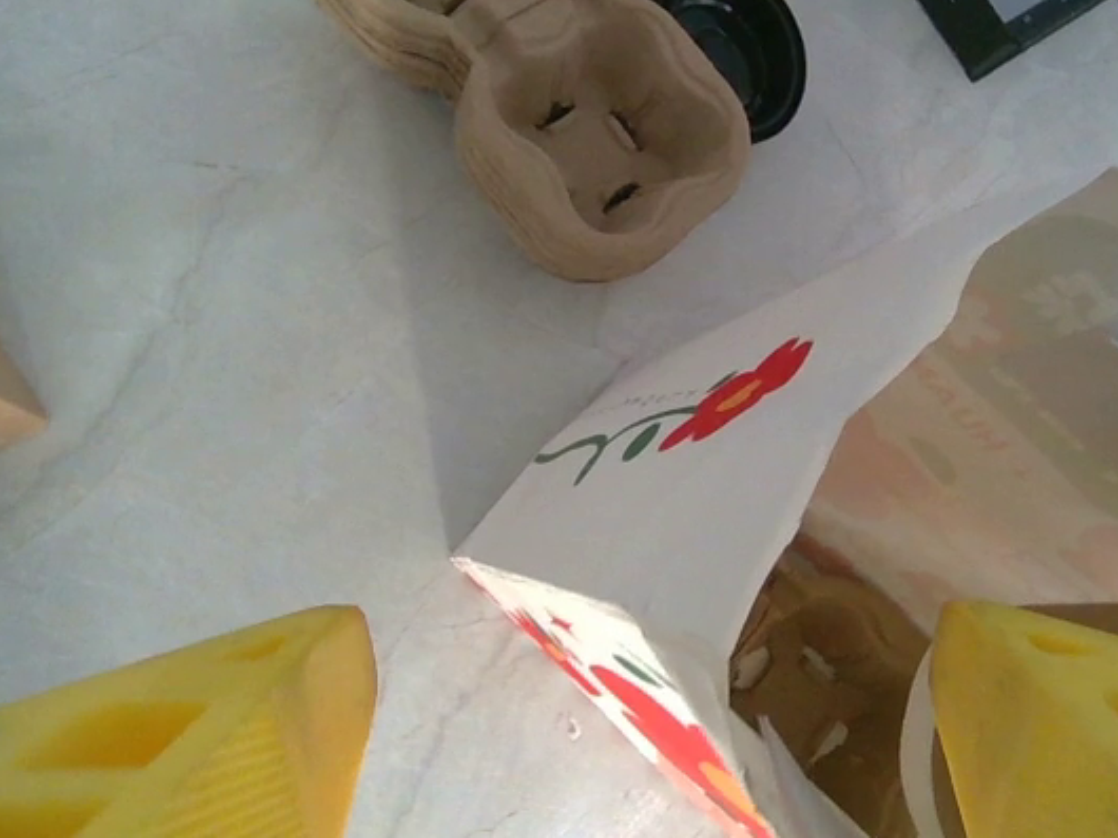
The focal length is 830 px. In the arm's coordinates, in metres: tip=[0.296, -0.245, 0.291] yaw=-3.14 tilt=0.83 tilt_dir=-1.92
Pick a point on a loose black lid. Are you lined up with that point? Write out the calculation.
Loose black lid: pixel (741, 34)
Spot straight below the gripper: (410, 611)
Error right in the picture: about 0.138 m
Error up in the picture: about 0.281 m
Picture right, in the arm's axes = (cos(yaw), sin(yaw)) = (cos(-3.14), sin(-3.14)) = (-1.000, -0.002)
Picture up, in the arm's axes = (-sin(yaw), cos(yaw)) = (0.002, -1.000)
Move = error right * picture right + error up * picture up = 0.138 * (-1.000, -0.002) + 0.281 * (0.002, -1.000) = (-0.137, -0.281) m
Target = tip + move = (0.296, -0.245) + (-0.137, -0.281) = (0.159, -0.526) m
Length of the move = sqrt((-0.137)^2 + (-0.281)^2) = 0.313 m
Lined up (within 0.02 m)? 0.313 >= 0.02, so no
